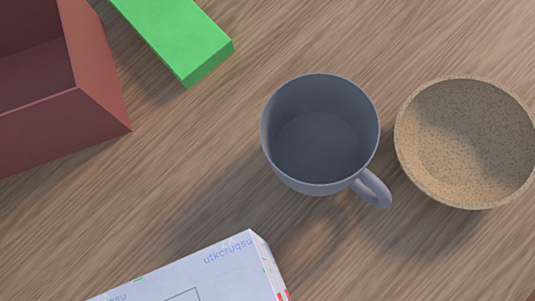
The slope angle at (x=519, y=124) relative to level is 64°.
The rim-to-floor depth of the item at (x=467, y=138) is 3 centimetres.
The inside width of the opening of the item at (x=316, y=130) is 9 centimetres.
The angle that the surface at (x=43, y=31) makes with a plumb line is 0°.
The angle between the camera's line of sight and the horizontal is 73°.
